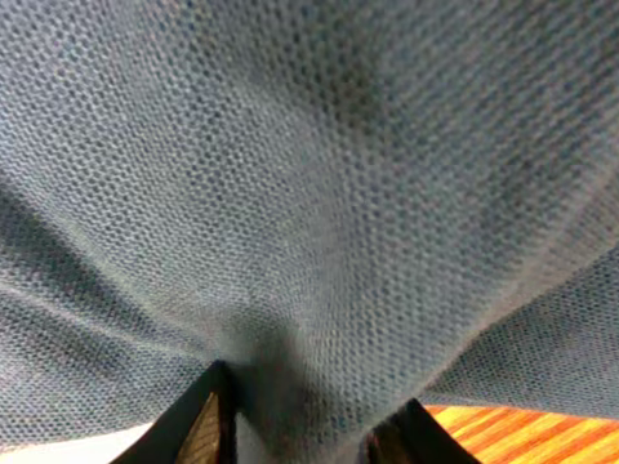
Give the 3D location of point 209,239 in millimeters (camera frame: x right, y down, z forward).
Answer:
(-15, 1, 64)

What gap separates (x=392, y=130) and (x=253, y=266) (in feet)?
0.097

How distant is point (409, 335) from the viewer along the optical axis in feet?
0.192

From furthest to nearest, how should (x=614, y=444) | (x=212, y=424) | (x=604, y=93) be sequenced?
(x=614, y=444) → (x=212, y=424) → (x=604, y=93)

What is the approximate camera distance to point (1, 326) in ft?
0.227

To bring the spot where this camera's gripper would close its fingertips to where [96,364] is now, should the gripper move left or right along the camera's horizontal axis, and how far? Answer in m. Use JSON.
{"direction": "left", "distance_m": 0.038}

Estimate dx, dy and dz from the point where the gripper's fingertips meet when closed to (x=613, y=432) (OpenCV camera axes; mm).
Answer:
(87, 22, 22)

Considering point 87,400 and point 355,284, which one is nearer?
point 355,284

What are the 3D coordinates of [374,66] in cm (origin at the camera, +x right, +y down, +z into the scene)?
(0.8, -2.0, 5.0)

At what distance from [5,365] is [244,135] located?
6.0 centimetres

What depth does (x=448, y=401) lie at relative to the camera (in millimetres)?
88

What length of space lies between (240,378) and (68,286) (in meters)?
0.035

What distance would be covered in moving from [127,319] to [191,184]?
0.031 m

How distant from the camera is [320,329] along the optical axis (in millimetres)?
64

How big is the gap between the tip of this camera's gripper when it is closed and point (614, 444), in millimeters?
95

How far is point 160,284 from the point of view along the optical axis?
6.9 cm

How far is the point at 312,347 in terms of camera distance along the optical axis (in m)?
0.066

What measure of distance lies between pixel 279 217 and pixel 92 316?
0.039m

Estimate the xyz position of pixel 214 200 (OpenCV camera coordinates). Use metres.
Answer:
(-0.014, -0.005, 0.061)

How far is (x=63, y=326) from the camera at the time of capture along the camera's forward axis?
2.90 inches

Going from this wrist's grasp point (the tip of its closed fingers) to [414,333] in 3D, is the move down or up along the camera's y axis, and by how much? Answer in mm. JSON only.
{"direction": "up", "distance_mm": 20}

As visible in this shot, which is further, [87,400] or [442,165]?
[87,400]

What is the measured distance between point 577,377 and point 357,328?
0.057 metres

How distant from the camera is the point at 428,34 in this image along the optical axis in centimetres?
4.8

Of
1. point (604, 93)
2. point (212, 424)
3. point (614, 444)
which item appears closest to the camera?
point (604, 93)

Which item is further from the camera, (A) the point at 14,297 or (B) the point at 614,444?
(B) the point at 614,444

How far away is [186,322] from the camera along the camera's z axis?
76 mm
